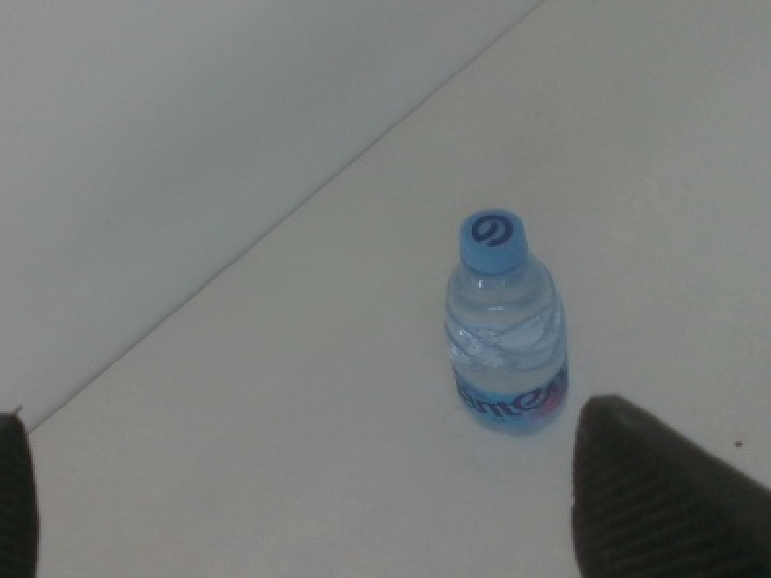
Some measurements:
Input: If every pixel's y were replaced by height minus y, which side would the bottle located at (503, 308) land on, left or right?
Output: right
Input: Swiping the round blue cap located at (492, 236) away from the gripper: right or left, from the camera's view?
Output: right
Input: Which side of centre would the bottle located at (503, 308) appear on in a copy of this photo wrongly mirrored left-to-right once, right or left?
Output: left
